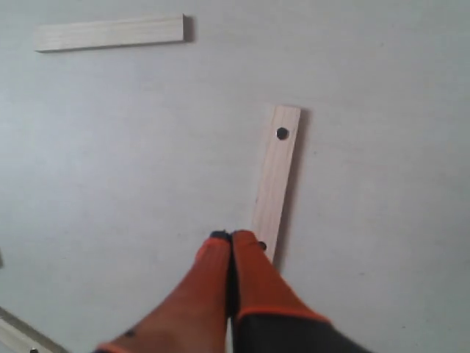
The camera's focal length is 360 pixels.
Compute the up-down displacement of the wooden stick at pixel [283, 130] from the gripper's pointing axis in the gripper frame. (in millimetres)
up: 9mm
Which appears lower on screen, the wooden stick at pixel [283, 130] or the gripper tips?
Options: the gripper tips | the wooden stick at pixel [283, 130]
the gripper tips
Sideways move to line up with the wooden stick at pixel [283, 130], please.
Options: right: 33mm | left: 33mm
right: 33mm
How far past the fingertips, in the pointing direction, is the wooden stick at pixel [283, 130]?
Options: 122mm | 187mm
122mm
